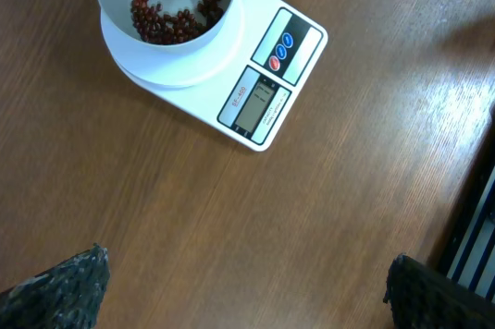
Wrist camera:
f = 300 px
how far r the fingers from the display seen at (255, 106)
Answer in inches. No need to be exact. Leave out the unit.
9
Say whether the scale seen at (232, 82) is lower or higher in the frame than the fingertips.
Higher.
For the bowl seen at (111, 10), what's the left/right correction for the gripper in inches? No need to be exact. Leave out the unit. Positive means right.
-5
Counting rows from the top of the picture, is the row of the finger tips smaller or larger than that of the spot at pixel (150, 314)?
Smaller.
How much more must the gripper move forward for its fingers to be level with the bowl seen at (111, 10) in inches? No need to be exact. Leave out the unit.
9
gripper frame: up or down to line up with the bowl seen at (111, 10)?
up
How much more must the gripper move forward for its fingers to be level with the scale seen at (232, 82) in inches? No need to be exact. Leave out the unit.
10
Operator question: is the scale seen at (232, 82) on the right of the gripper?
Nope.
